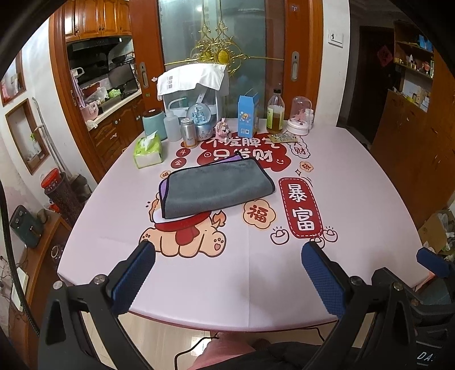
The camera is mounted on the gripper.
* **distance camera to the cartoon pig at 185,236 (centimetres):** 39.0
* **the blue carton at 248,102 or the grey towel at 236,180 nearer camera:** grey towel
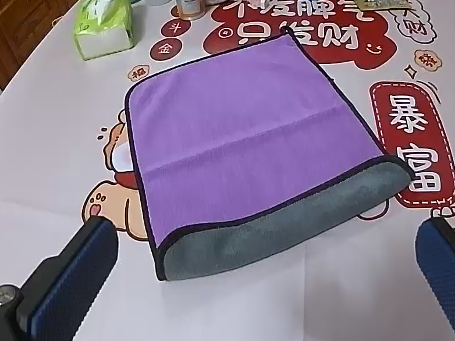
* **distance camera to the purple towel at 253,156 (centimetres):** 42.8
